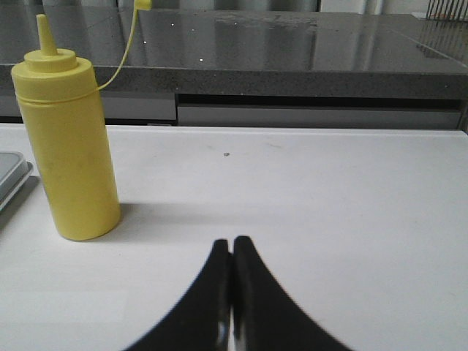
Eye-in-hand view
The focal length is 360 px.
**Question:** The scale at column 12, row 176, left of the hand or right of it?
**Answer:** left

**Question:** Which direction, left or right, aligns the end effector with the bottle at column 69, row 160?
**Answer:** left

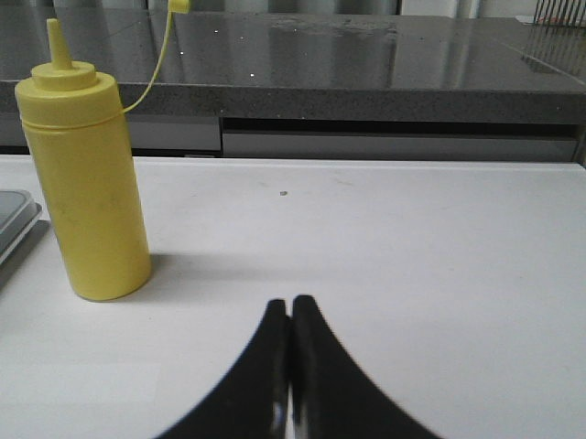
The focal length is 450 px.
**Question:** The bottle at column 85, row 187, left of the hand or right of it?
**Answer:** left

